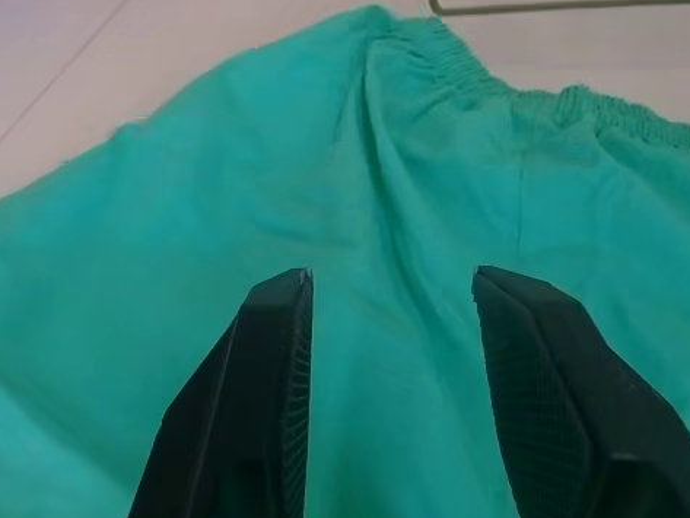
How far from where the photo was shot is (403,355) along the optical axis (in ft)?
0.557

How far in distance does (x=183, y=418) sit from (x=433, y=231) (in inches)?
5.81

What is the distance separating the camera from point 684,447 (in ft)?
0.201

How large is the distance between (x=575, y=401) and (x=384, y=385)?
0.100 metres

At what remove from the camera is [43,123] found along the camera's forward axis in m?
0.276

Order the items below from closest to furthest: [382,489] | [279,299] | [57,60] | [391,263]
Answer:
[279,299], [382,489], [391,263], [57,60]

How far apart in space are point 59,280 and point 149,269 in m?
0.030

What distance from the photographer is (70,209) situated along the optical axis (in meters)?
0.212

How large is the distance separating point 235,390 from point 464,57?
252 millimetres

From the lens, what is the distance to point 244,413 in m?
0.066

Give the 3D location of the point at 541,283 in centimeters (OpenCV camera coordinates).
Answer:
(3.1, 0.4, 9.0)

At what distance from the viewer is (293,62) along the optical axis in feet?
0.869

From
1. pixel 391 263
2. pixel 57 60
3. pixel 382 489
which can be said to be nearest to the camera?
pixel 382 489

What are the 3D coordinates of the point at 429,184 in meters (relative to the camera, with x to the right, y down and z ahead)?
(0.033, -0.029, 0.223)

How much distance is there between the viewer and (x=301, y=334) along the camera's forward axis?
8.4 cm

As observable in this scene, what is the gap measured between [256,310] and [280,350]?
1.1cm

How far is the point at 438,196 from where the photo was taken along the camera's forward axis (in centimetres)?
22.0

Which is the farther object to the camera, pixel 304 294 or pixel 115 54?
pixel 115 54

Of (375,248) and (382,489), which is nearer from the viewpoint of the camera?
(382,489)

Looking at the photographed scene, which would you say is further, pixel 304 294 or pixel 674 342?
pixel 674 342

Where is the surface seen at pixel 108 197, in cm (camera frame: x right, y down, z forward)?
(-9.0, -2.3, 21.7)

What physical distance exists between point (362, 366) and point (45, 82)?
24.2 centimetres

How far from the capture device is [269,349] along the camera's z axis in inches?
2.91
